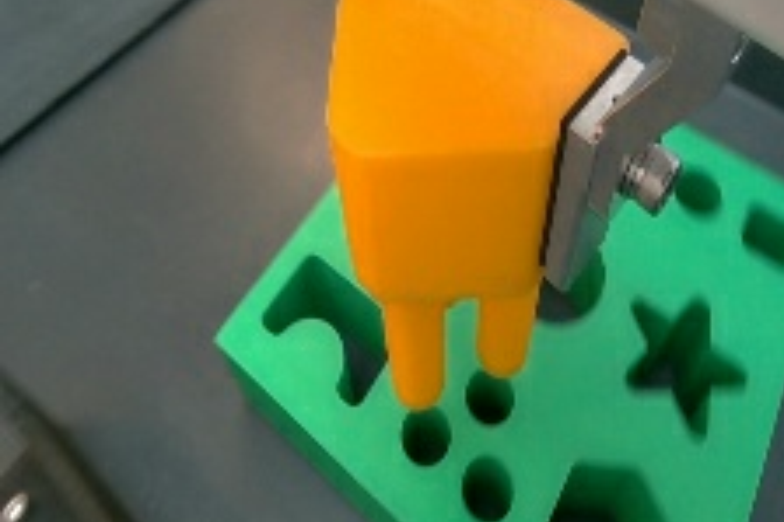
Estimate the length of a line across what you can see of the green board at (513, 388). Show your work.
Actual span ~ 24.4 cm
Endpoints: (236, 312), (766, 458)
Apparent span = sqrt((766 - 236)**2 + (458 - 312)**2) = 550 px
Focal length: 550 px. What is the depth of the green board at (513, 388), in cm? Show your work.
Depth = focal length * actual span / apparent span = 550 * 24.4 / 550 = 24.4 cm
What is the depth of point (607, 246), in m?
0.279
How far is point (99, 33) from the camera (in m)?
0.410
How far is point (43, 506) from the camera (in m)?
0.268
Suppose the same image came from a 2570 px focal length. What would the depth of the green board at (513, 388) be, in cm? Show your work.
Depth = focal length * actual span / apparent span = 2570 * 24.4 / 550 = 114.0 cm
